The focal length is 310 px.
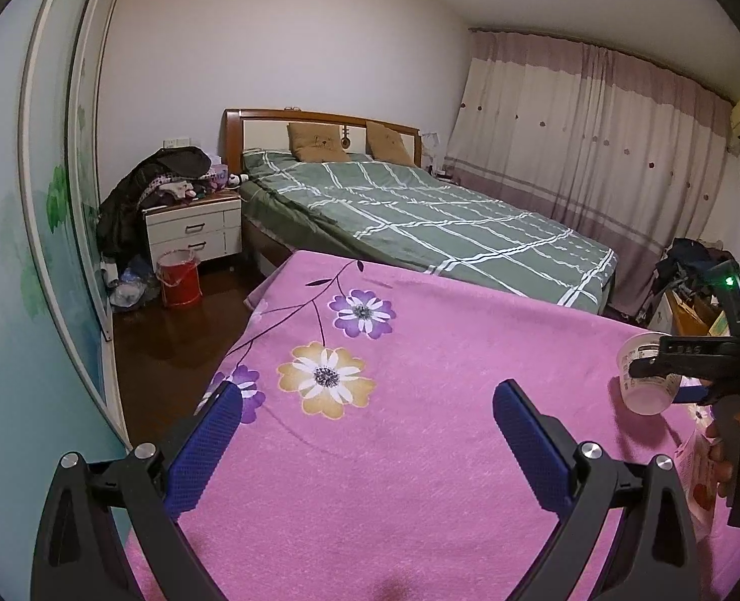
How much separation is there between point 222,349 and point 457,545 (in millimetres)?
1353

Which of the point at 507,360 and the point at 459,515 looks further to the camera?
the point at 507,360

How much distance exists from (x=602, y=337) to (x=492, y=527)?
0.301m

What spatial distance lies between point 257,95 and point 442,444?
2291 millimetres

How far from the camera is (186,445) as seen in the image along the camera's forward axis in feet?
0.217

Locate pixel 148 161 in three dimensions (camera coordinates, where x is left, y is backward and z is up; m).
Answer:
(1.210, -1.241, 0.764)

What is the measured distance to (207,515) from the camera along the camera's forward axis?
12.2 centimetres

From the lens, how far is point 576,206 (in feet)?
7.803

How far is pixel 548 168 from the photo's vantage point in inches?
97.88

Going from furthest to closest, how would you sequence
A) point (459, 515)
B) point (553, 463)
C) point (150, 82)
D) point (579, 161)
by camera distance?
point (579, 161), point (150, 82), point (459, 515), point (553, 463)

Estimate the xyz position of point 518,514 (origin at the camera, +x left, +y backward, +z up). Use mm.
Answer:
(-94, -144, -135)

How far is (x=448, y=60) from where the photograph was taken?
2521 mm

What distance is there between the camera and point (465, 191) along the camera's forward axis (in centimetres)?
238.4

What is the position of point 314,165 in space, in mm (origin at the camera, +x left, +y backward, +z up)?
(350, -1815, 859)

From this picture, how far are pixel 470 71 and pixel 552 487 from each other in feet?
12.809

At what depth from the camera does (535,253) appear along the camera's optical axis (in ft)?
4.009

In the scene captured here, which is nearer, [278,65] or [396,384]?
[396,384]

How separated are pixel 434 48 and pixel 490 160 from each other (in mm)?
1374

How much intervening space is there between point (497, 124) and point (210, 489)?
356.4 centimetres

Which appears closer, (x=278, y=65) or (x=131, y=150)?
(x=131, y=150)

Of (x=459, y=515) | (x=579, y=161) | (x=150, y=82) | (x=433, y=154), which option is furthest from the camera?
(x=433, y=154)

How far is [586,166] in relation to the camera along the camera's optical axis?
218.8 cm

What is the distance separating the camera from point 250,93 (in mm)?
1657
